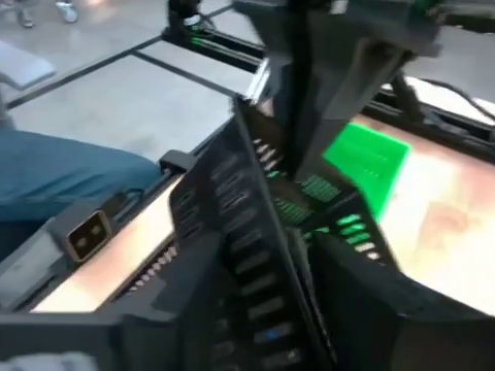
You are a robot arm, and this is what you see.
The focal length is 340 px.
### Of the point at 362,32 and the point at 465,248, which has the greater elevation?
The point at 362,32 is higher.

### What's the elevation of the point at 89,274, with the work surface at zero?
Its height is 0 cm.

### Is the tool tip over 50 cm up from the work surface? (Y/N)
N.

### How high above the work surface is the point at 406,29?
It's 26 cm up.

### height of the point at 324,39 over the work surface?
It's 25 cm up.

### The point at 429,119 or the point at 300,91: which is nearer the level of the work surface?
It's the point at 429,119.

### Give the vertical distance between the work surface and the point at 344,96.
It's 23 cm up.

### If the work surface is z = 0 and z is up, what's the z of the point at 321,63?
It's 24 cm up.

